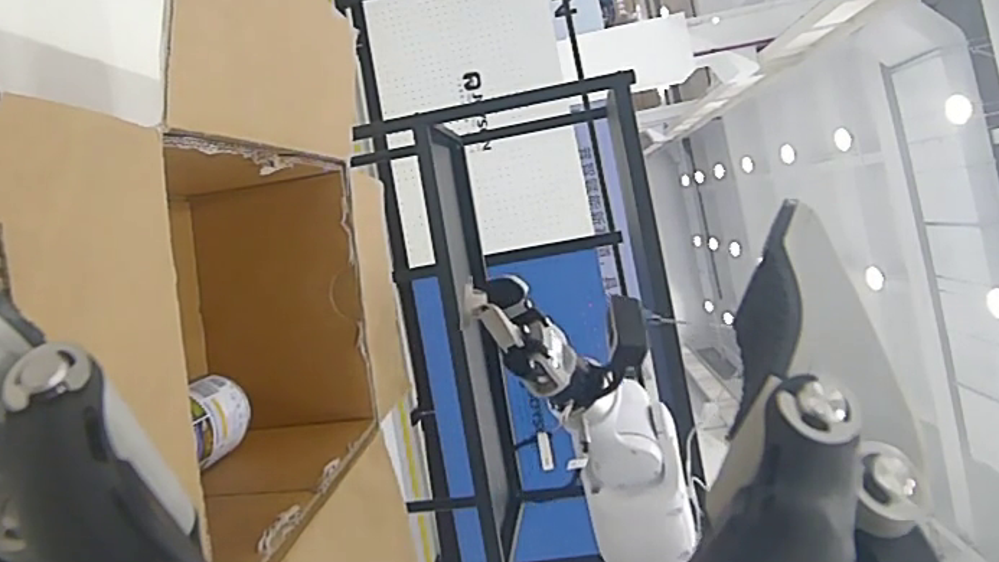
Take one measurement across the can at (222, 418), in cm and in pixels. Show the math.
True span ≈ 5.9 cm
Opposite edges: (216, 375), (227, 454)
Span in pixels = sqrt((227 - 216)^2 + (454 - 375)^2) = 80 px
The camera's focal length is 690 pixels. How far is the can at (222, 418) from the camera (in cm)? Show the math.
Distance from the camera = focal length * true span / span in pixels = 690 * 5.9 / 80 = 50.9 cm
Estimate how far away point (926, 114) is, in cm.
460.4
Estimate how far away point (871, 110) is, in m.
4.99
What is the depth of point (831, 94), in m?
5.37
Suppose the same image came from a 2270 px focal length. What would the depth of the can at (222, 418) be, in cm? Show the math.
Distance from the camera = focal length * true span / span in pixels = 2270 * 5.9 / 80 = 167.4 cm
